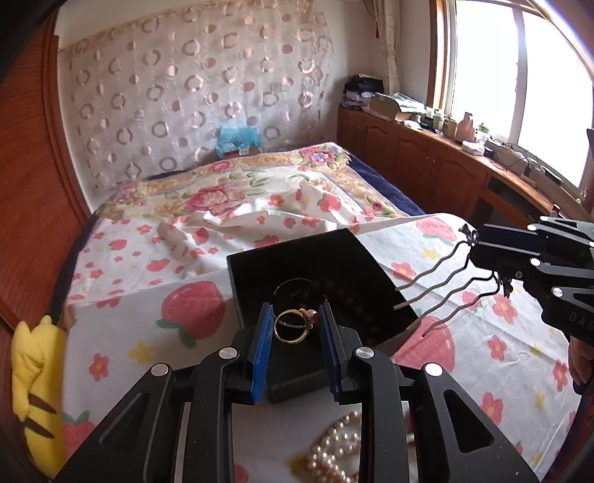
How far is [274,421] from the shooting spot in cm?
14.6

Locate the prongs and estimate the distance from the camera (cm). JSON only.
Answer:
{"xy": [438, 285], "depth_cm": 24.5}

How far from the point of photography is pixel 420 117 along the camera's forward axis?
1325mm

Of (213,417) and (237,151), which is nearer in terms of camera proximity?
(213,417)

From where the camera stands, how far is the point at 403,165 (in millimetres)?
1425

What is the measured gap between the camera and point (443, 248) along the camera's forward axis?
0.980 feet

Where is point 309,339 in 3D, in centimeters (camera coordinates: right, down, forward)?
(1.1, 7.6, 19.1)

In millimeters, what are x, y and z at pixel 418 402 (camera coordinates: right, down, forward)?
(42, 51, 57)

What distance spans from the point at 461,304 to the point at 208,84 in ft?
6.47

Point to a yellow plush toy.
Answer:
(33,390)

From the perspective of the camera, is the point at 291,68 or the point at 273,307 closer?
the point at 273,307

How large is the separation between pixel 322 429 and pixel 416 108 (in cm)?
187.2

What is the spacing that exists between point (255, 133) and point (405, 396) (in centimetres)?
198.9

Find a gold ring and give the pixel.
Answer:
(288, 327)

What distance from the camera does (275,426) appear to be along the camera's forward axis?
5.62 inches

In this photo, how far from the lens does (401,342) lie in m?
0.17

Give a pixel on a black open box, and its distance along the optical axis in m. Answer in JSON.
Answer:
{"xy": [260, 274], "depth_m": 0.227}

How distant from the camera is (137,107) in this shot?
116.7 cm

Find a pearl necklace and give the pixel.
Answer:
(334, 450)

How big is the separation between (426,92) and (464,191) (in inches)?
38.85

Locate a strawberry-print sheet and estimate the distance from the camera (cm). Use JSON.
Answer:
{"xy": [193, 308], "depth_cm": 22.4}

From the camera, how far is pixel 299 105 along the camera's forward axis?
1.69 m

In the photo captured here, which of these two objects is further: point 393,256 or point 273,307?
point 393,256
